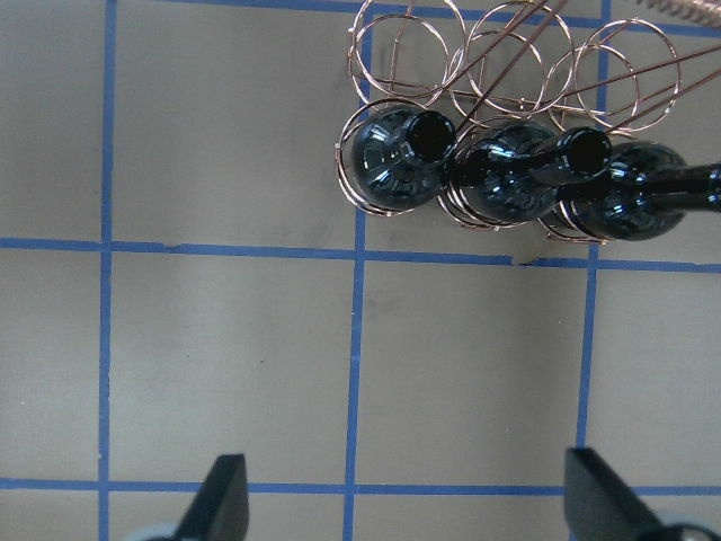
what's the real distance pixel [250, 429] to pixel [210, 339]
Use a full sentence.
Pixel [210, 339] lies at a distance from pixel [250, 429] of about 9.9 cm.
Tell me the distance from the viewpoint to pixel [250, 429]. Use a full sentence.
Along the camera's viewing axis, pixel [250, 429] is 52.1 cm out.
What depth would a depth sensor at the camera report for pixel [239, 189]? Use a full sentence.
Pixel [239, 189] is at a depth of 50.4 cm.
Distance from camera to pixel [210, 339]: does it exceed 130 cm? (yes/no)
No
